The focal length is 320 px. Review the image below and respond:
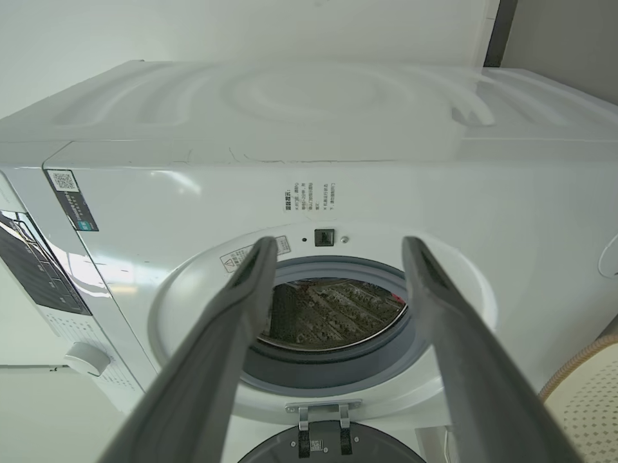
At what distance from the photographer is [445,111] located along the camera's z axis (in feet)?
1.361

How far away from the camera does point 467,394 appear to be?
63 millimetres

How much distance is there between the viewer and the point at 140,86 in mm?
502

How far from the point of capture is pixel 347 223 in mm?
346

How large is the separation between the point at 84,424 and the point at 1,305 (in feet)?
1.854

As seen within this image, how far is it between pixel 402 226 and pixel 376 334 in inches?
14.86

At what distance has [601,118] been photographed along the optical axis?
400mm

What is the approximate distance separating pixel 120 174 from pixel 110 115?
0.468 feet

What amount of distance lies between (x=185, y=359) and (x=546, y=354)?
25.00 inches

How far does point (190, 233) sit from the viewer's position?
32.8cm

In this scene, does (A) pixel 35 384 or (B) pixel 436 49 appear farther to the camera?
(A) pixel 35 384

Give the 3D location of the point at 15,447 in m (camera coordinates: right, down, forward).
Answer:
(-1.146, 0.843, 1.254)

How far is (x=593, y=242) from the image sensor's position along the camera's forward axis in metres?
0.349

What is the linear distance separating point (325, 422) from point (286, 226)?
0.443 metres

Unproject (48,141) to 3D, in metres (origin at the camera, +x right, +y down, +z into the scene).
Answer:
(-0.252, -0.087, 0.320)

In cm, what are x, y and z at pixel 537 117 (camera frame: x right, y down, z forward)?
(30.7, -15.4, 39.7)

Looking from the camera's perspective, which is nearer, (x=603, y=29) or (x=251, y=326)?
(x=251, y=326)

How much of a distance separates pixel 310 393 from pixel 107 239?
0.430 meters

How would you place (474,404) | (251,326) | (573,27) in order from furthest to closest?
(573,27) → (251,326) → (474,404)

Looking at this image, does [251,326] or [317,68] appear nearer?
[251,326]

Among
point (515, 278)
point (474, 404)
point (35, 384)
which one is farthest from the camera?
point (35, 384)

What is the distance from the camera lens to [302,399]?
598 millimetres

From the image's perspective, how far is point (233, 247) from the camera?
36.5 centimetres
